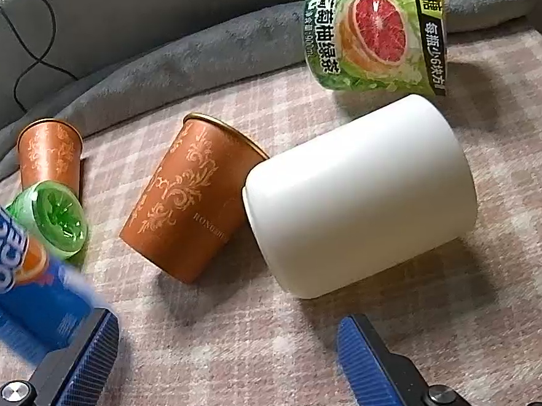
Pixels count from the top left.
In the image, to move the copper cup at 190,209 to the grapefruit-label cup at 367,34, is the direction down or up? Up.
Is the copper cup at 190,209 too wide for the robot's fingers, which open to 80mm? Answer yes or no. No.
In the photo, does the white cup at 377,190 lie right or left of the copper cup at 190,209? Right.
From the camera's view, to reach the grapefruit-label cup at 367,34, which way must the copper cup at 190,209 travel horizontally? Right.
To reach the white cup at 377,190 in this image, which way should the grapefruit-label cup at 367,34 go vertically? Down.
